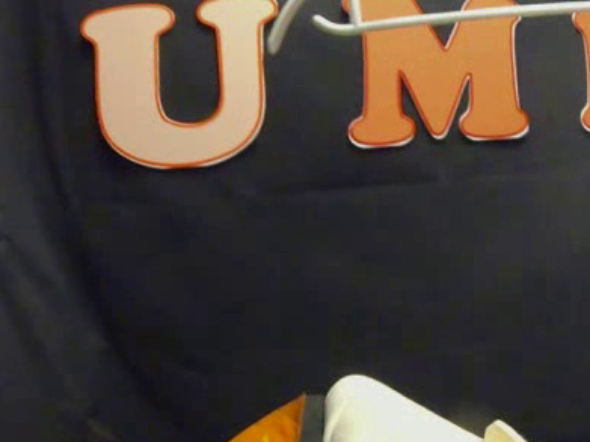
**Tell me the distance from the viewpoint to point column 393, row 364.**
It's about 82.1 cm away.

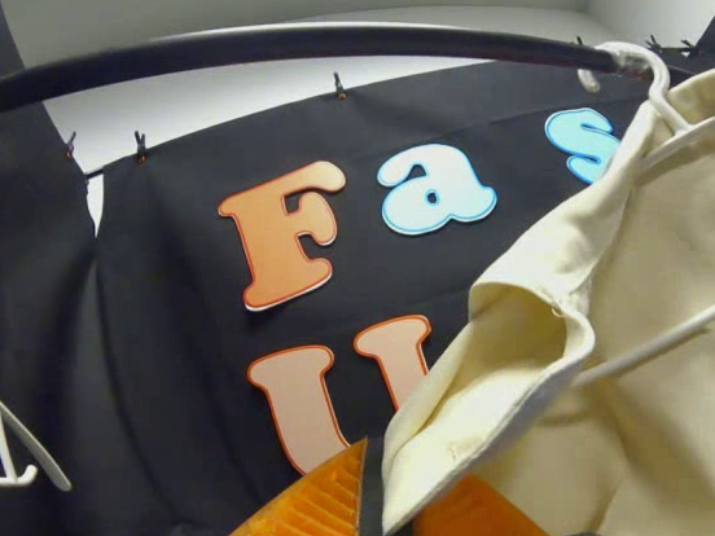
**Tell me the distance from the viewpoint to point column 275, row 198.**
It's about 84.8 cm away.

